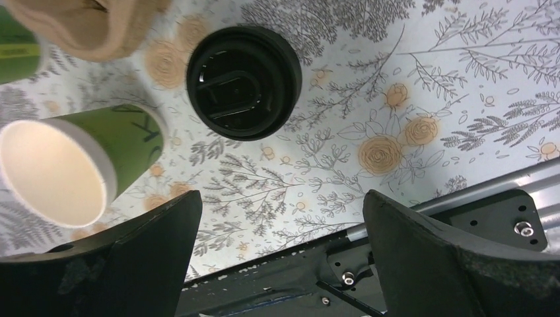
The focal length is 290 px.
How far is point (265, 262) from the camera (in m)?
0.349
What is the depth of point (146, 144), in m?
0.259
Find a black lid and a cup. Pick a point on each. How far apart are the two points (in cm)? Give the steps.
Black lid: pixel (244, 72), depth ≈ 20.5 cm
Cup: pixel (76, 155), depth ≈ 20.4 cm
Gap across the image ≈ 13.5 cm
Depth gap = 20.5 - 20.4 = 0.1 cm
Distance = sqrt(gap across the image^2 + depth gap^2) = sqrt(13.5^2 + 0.1^2) = 13.5 cm
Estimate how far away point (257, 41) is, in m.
0.203
